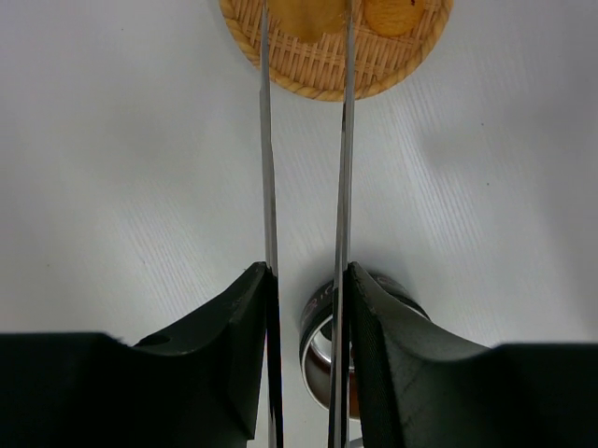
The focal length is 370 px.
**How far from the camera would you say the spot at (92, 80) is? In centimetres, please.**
29.3

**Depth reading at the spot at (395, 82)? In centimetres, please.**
28.3

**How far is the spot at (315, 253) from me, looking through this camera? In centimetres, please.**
34.1

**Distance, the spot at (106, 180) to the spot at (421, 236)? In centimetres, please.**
28.8

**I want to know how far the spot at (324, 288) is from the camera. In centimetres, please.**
33.2

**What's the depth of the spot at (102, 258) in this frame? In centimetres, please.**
33.3

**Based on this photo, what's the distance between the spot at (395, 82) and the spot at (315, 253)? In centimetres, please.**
16.1

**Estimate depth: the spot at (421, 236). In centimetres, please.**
34.1

